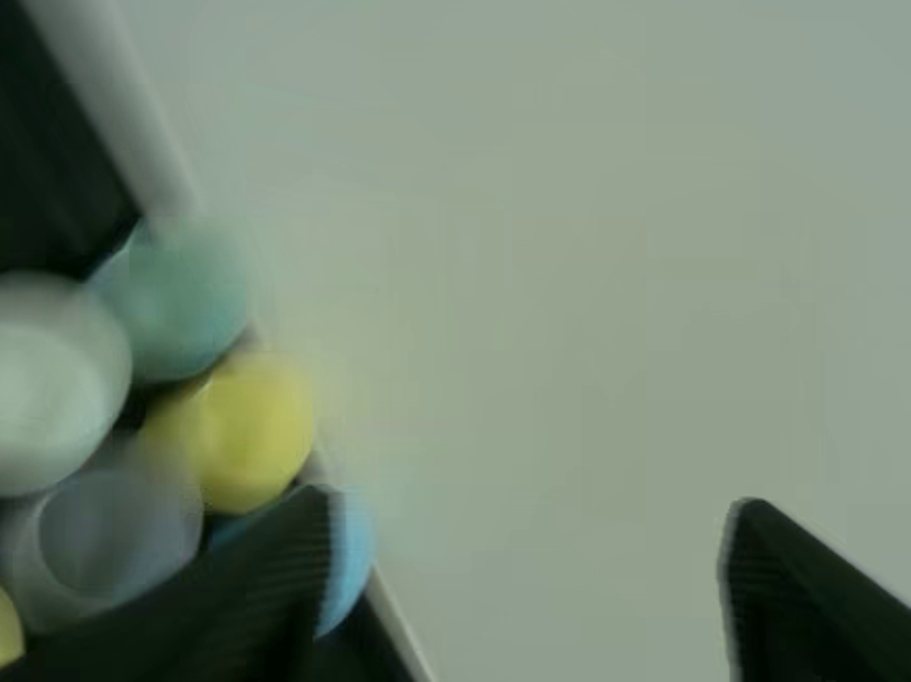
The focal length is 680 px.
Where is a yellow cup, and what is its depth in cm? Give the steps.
Position in the image: (232, 430)
Opposite edges: (195, 476), (289, 369)
Apparent size = √((289 − 195)² + (476 − 369)²) = 142 px
Real size ≈ 8.6 cm
Distance = focal length × real size ÷ apparent size = 680 × 8.6 ÷ 142 = 41.2 cm
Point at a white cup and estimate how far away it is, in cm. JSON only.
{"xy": [15, 391], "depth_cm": 30.3}
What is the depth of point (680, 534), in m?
0.414
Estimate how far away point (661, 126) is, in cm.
38.0
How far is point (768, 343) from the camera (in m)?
0.391
